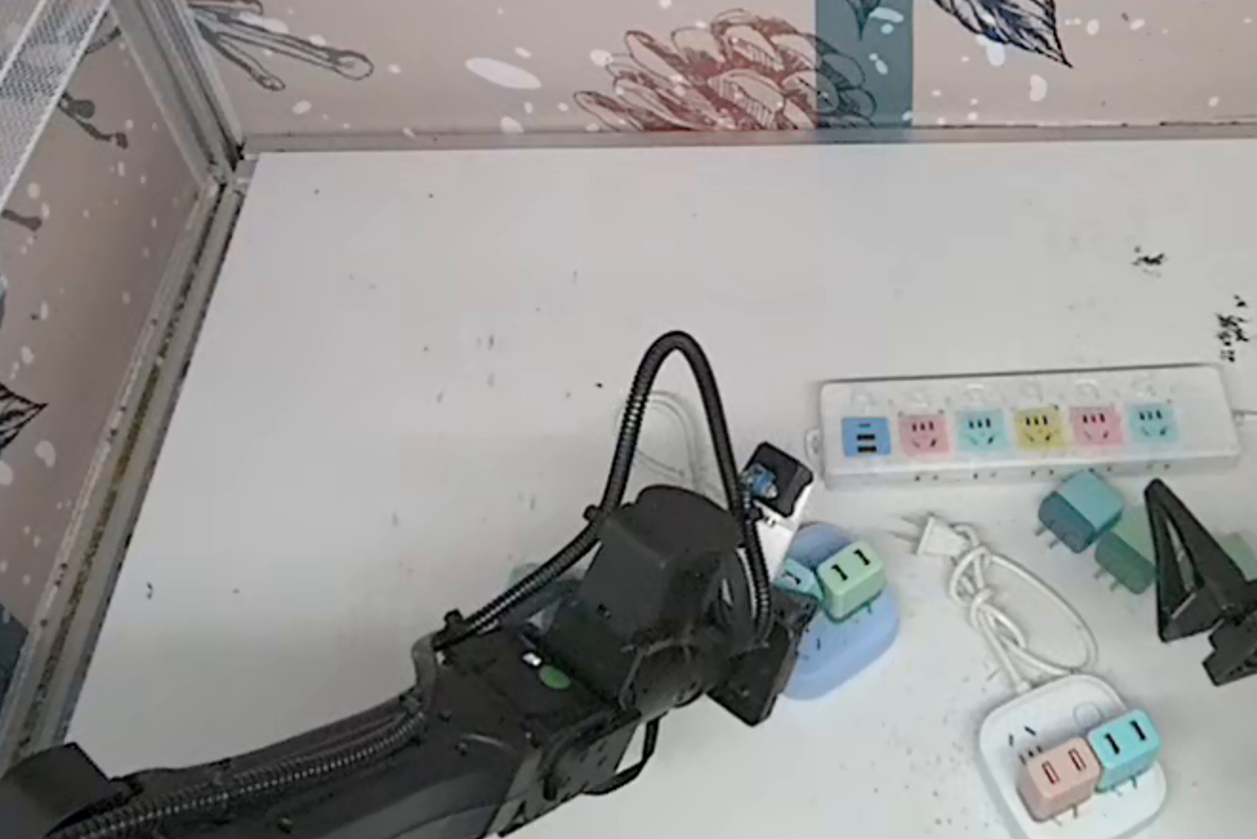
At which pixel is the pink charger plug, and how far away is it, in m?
(1060, 780), 0.799 m
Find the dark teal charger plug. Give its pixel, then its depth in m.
(1081, 512), 0.964 m
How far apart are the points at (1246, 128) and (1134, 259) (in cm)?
22.8
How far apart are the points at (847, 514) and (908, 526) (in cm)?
4.4
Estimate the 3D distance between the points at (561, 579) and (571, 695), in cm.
6.0
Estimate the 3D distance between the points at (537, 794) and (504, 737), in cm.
4.7
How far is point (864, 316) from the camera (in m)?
1.110
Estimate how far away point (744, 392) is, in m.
1.058
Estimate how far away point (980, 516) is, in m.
0.988
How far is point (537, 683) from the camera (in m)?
0.641
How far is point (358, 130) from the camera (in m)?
1.265
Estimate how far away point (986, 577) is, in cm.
94.7
